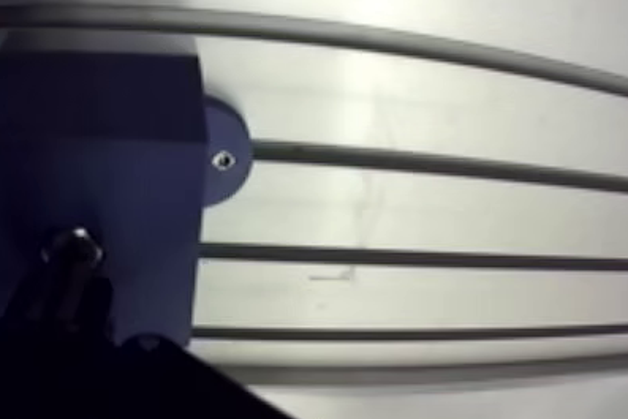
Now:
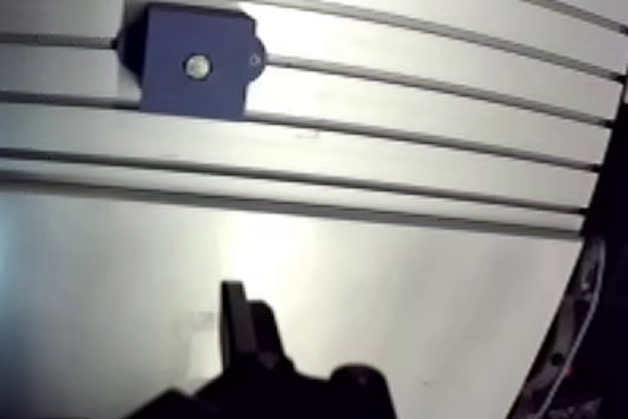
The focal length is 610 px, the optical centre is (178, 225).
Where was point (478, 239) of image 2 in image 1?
[583, 386]
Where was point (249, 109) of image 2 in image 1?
[218, 242]
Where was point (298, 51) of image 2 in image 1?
[315, 133]
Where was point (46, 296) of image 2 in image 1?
out of view
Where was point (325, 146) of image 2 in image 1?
[362, 289]
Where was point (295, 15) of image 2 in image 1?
[309, 56]
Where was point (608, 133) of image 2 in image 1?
out of view
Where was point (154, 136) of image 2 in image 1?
hidden
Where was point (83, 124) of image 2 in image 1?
out of view
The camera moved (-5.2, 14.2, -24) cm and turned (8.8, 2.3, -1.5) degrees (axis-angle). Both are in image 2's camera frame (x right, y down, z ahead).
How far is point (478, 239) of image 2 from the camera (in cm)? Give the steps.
Match in image 1: (583, 386)
Lens distortion: too large to triangulate
Depth: about 54.2 cm
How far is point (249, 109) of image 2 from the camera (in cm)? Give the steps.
Match in image 1: (218, 242)
Lens distortion: small
With the camera's turn undone = (218, 242) rotated by (-8.8, -2.3, 1.5) degrees = (192, 338)
Disparity in y = 338 - 109 = 229 px
Pixels from centre = 338 - 225 = 113 px
Depth = (focal length * move down - pixels from centre * move ahead) / disparity = (610 * 14.2 - 113 * (-24)) / 229 = (8662 - (-2712)) / 229 = 11374 / 229 = 49.7 cm
